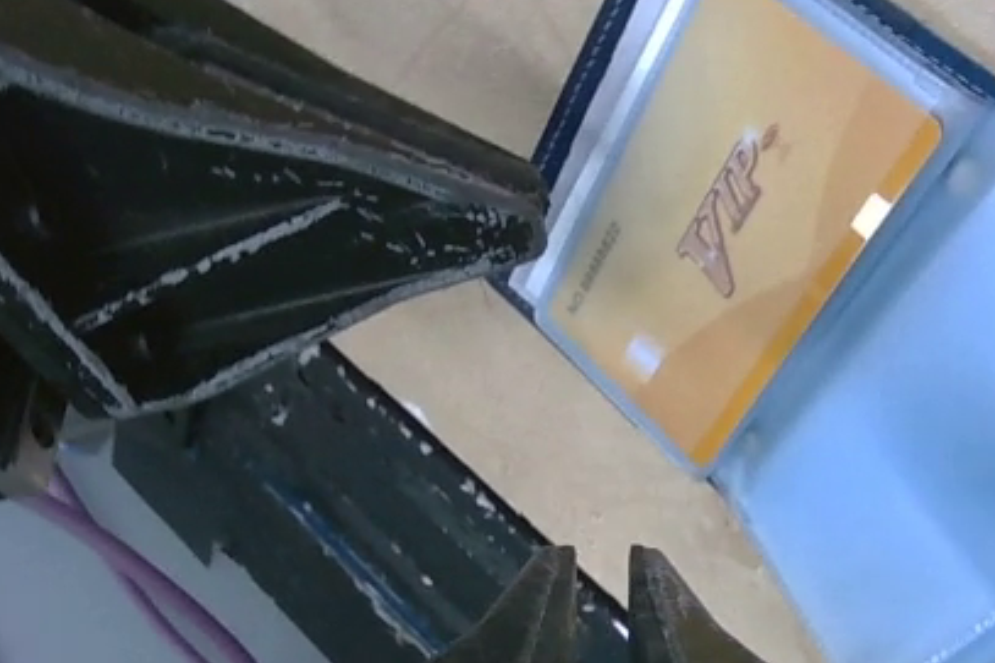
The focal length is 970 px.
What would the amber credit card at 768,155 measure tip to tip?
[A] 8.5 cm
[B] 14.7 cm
A

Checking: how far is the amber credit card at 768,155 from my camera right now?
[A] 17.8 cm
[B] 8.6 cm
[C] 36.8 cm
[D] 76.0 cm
A

